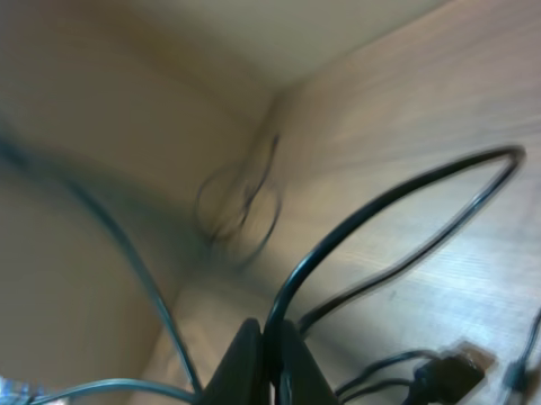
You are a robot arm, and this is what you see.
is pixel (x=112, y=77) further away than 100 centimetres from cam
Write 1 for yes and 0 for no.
0
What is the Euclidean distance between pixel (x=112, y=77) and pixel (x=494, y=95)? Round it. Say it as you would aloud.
Sixty-six centimetres
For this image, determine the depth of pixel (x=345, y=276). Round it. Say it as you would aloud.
Forty centimetres
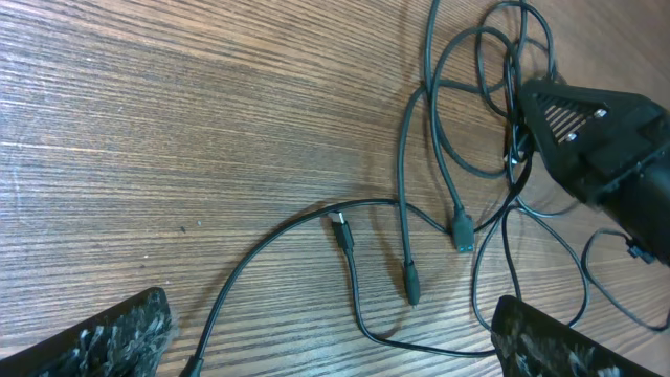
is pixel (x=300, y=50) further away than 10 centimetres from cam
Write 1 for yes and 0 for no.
1
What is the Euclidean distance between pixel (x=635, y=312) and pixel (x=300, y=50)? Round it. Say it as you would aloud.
Fifty-nine centimetres
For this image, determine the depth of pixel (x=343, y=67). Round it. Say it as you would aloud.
Nineteen centimetres
